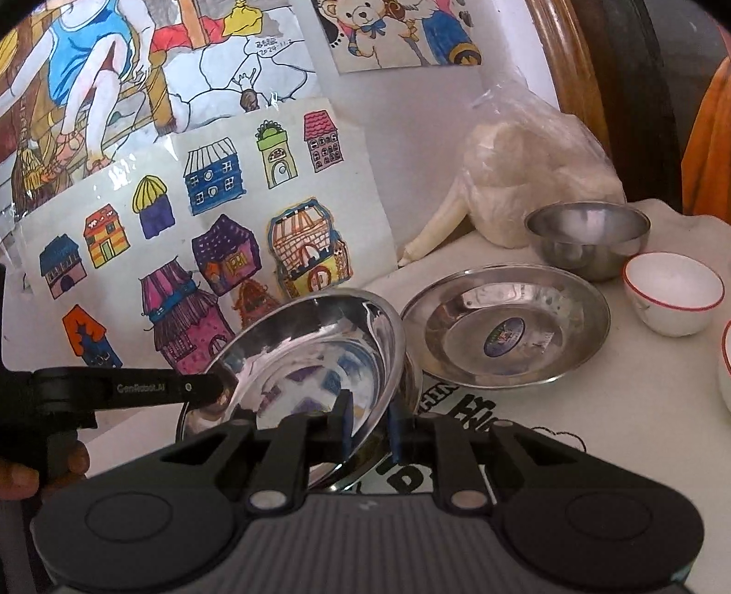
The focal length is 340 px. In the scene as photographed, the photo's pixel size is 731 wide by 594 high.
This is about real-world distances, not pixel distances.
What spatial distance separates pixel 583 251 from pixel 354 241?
0.765 ft

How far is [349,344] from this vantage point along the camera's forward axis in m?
0.200

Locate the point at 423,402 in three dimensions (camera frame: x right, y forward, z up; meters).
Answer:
(0.038, 0.213, -0.068)

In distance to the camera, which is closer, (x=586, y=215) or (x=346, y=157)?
(x=586, y=215)

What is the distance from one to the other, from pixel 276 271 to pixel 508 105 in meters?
0.304

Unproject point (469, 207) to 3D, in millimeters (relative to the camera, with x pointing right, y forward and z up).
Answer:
(122, 384, 107)

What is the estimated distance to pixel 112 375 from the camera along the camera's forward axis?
0.391ft

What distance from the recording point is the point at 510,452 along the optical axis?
0.068m

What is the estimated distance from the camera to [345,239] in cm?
36.5

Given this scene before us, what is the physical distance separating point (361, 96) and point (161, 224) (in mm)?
246

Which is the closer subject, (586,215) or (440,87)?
(586,215)

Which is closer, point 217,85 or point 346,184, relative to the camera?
point 217,85

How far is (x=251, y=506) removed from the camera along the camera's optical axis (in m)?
0.051

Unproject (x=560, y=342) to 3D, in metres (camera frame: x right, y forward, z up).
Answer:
(0.141, 0.218, -0.031)

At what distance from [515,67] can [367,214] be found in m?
0.395

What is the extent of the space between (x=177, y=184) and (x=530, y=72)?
542 mm

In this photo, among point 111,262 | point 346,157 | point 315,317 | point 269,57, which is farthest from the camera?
point 346,157

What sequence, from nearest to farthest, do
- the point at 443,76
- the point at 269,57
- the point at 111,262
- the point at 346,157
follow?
the point at 111,262 < the point at 269,57 < the point at 346,157 < the point at 443,76

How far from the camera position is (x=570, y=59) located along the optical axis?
0.354 meters

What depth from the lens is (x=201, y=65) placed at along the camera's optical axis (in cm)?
24.3

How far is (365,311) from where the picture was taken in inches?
7.83

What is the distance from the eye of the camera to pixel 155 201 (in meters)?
0.258

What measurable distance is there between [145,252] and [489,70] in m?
0.520
